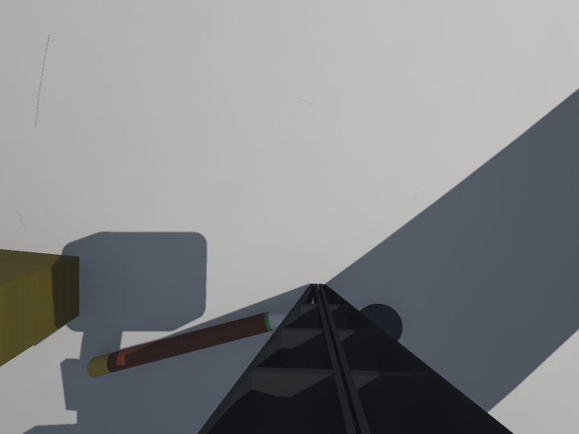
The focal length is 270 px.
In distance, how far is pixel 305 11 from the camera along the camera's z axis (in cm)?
11.9

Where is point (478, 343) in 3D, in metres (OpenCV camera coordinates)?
(0.101, 0.068, 0.142)

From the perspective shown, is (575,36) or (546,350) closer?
(575,36)

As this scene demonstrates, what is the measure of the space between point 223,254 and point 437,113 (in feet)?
0.408

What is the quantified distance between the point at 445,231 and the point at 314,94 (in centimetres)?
9.4

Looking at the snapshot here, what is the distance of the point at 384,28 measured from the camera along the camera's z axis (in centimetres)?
12.1

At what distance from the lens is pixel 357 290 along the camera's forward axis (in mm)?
137

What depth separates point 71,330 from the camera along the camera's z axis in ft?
0.449

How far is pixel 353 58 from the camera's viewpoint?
0.122m

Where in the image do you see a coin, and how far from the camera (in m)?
(384,319), 0.137 m

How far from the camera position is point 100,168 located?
127 millimetres

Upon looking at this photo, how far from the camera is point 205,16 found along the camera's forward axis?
0.119m

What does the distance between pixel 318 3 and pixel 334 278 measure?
5.07 inches

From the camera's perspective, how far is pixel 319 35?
0.397 ft

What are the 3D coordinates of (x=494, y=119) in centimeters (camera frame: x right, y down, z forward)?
(9.8, -4.7, 12.7)

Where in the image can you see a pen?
(184, 343)

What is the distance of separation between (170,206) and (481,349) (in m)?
0.179
